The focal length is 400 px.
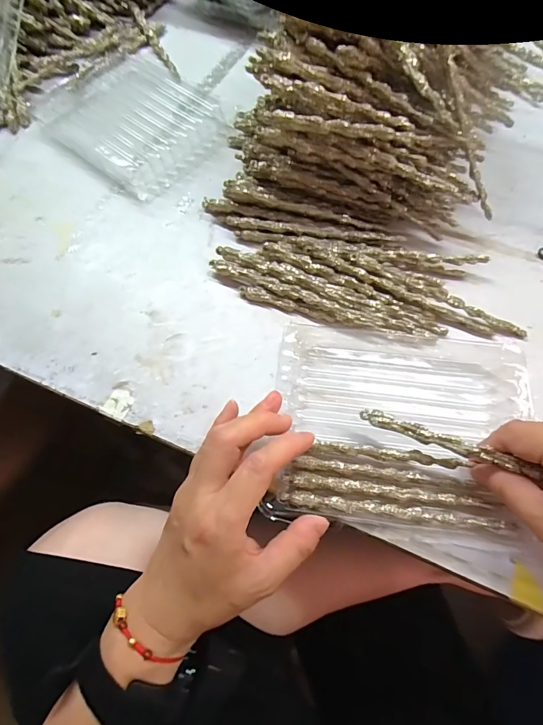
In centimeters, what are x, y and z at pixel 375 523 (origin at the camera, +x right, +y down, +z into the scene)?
(7.0, 10.8, 26.9)

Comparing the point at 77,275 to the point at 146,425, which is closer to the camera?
the point at 146,425

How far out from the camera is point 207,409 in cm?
31.2

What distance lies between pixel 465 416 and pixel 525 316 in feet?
0.352

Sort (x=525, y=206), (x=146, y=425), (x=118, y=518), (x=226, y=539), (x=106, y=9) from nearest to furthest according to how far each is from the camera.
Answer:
(x=226, y=539), (x=146, y=425), (x=118, y=518), (x=525, y=206), (x=106, y=9)

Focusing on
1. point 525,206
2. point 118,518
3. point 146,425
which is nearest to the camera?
point 146,425

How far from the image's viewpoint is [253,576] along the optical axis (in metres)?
0.240

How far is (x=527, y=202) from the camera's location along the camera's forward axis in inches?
15.61

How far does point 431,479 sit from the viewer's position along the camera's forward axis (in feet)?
0.906

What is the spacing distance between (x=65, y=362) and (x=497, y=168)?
1.512 ft

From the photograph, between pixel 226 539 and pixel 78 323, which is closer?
pixel 226 539

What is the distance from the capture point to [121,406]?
31.1 centimetres

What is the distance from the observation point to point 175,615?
0.241 m

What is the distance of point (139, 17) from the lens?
0.505m

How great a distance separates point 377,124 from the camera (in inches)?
12.09

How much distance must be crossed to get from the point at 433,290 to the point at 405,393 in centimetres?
9.1

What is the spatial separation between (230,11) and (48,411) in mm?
591

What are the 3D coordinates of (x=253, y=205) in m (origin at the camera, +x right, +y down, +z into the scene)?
(-0.017, -0.144, 0.366)

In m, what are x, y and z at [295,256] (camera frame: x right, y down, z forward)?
(0.020, -0.091, 0.344)

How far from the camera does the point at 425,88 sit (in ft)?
0.973

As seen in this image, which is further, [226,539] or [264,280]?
[264,280]

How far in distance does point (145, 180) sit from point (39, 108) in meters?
0.167

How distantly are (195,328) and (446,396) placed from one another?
0.694 feet
